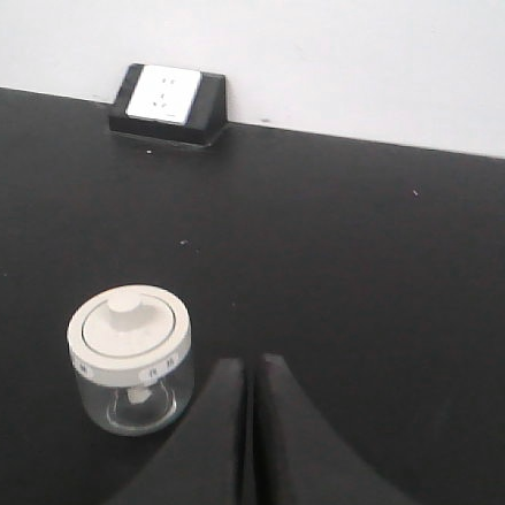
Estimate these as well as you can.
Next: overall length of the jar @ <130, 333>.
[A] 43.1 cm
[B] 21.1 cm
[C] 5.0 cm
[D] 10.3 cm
D
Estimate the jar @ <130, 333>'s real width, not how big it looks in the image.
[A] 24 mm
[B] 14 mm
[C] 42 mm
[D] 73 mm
D
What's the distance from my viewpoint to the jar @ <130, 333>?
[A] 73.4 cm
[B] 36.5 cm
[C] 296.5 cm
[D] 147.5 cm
B
